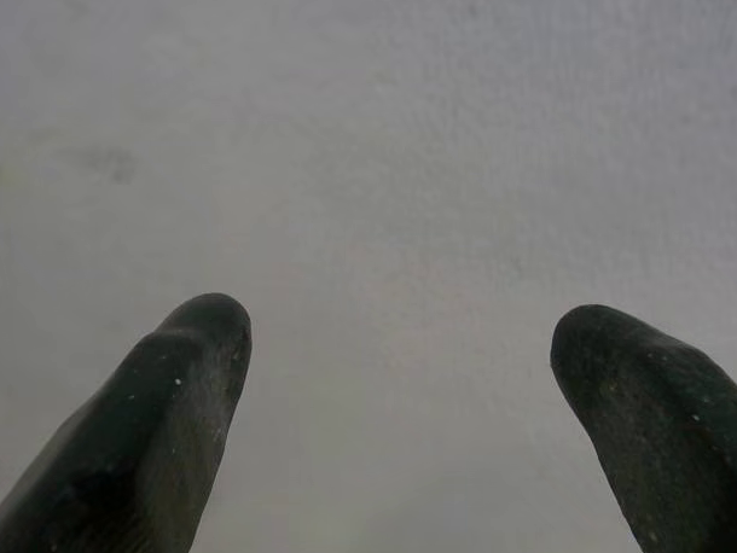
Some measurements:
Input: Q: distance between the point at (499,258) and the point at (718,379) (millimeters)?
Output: Close to 116 mm.
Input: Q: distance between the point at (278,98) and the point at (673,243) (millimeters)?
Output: Close to 141 mm.
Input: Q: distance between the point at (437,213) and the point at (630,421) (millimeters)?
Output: Close to 113 mm.
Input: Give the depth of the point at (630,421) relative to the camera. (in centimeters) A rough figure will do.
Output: I'd estimate 8 cm.
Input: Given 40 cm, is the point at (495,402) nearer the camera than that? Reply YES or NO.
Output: YES
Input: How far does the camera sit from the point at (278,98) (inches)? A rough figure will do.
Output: Close to 7 in.
